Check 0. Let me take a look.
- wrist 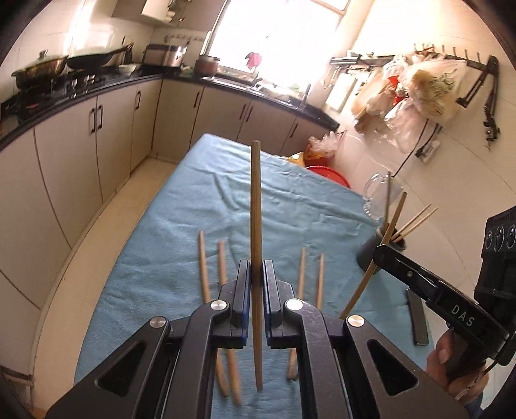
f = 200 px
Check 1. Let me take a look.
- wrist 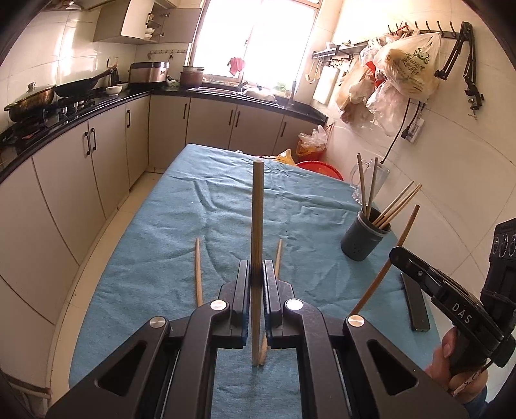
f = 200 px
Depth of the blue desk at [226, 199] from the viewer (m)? 0.434 metres
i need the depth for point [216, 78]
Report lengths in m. 1.645 metres
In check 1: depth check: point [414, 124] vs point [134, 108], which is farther point [134, 108]
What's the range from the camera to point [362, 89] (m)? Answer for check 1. 0.799 metres
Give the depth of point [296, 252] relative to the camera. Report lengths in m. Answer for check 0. 0.351 metres
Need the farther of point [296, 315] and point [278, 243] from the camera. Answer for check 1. point [278, 243]
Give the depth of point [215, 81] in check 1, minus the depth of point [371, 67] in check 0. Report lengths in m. 0.697 metres
